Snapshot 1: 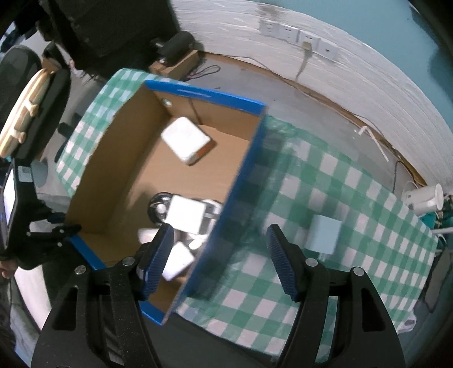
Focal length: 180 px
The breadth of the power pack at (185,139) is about seven centimetres.
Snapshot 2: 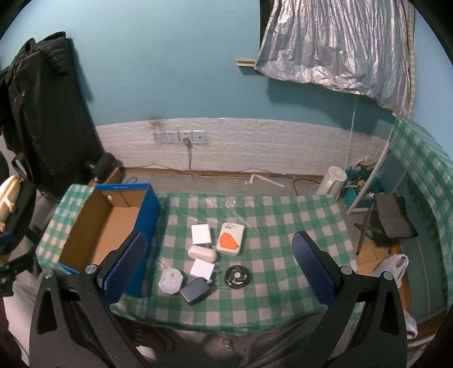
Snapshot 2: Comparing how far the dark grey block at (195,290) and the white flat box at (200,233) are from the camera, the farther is the white flat box.
